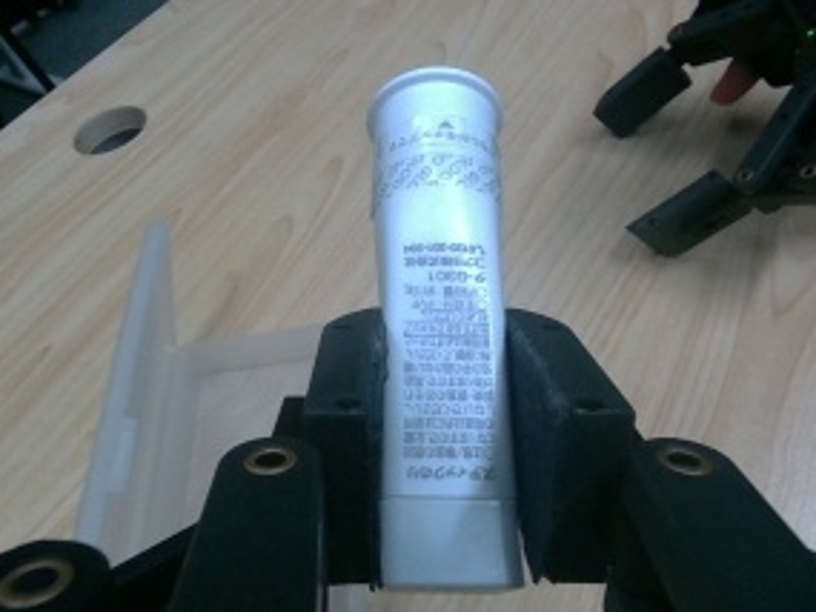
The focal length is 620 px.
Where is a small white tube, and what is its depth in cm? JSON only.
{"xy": [448, 533], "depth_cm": 8.3}
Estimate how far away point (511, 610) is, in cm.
19.3
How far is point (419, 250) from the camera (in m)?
0.101
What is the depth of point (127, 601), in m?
0.064
